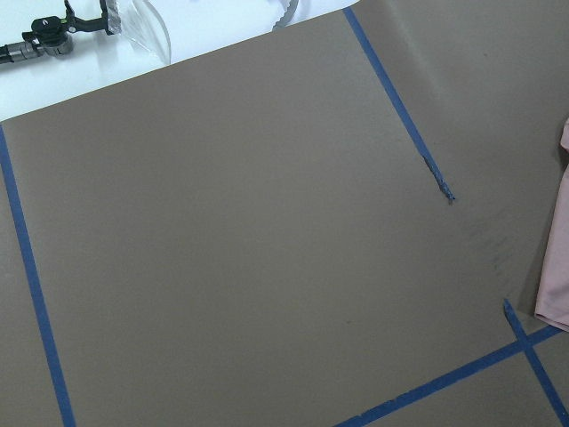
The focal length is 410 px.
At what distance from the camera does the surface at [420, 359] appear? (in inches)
around 14.8 in

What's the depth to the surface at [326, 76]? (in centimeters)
around 45.2 cm

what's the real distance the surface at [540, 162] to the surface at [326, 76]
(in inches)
around 9.5 in

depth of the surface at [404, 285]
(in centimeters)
around 39.3 cm

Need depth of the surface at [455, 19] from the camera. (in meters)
around 0.476 m

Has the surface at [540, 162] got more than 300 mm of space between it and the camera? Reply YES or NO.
YES

